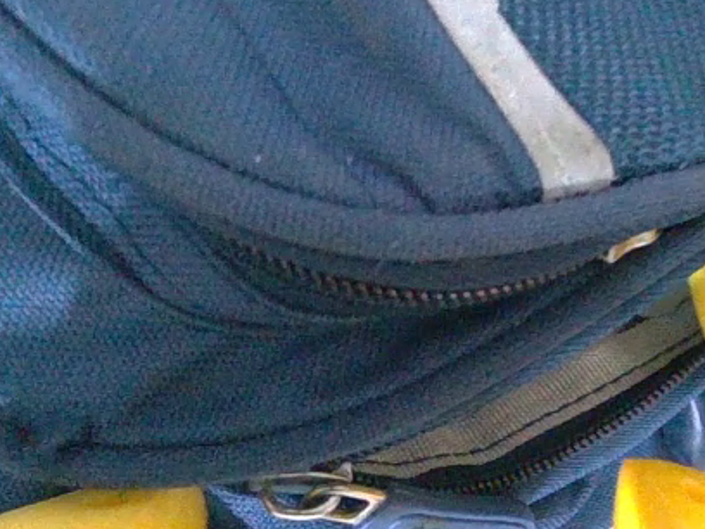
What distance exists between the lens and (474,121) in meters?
0.07

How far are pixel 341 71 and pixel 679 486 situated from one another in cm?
6.2

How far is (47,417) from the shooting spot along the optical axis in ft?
0.26

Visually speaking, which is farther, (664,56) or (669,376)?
(669,376)

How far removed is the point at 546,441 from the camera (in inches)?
4.20

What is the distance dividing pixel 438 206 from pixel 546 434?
5.5 centimetres

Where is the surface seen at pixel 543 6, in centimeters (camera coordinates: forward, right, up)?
(8.2, 2.4, 3.2)

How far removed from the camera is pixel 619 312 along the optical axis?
84mm

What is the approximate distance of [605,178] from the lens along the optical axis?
7.2cm

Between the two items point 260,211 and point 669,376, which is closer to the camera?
point 260,211

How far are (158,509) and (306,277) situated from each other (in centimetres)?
3.3

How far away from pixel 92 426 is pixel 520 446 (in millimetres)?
63

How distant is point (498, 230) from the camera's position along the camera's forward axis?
68mm

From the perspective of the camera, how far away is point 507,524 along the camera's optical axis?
0.10 m

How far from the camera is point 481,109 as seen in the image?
0.07m

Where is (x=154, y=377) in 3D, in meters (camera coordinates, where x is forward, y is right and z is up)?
(0.081, -0.023, -0.013)

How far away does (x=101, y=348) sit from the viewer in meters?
0.08

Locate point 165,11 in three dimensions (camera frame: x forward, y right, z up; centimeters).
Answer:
(7.6, -2.1, 2.8)

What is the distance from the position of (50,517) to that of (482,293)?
5.4 cm

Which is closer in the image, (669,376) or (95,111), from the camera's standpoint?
(95,111)
